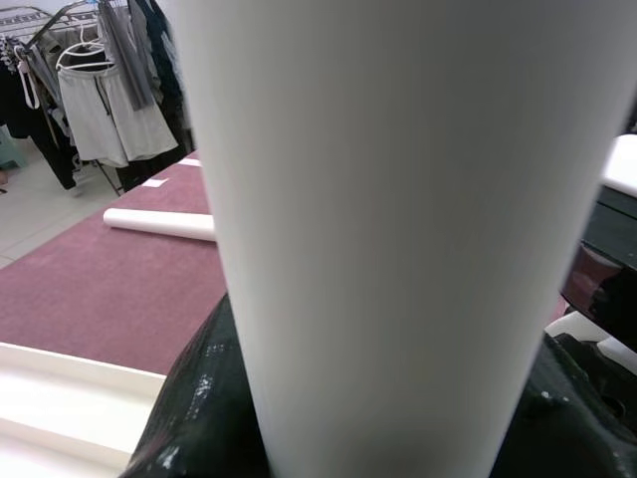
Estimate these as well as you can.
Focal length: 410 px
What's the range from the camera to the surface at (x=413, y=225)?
about 0.049 m

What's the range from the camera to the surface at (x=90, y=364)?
about 0.316 m

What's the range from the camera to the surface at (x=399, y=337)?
about 0.058 m

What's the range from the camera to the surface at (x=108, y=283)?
about 0.463 m

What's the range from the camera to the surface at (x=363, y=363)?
about 0.060 m

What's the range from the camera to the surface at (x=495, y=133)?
about 0.044 m

